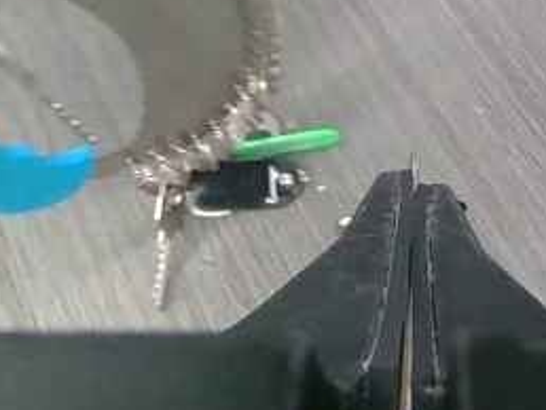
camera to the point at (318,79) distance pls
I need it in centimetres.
38.1 centimetres

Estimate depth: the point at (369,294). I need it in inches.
3.6 inches

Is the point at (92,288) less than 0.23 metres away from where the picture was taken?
no

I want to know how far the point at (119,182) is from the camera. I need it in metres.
0.388 metres

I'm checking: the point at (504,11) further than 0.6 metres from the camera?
no

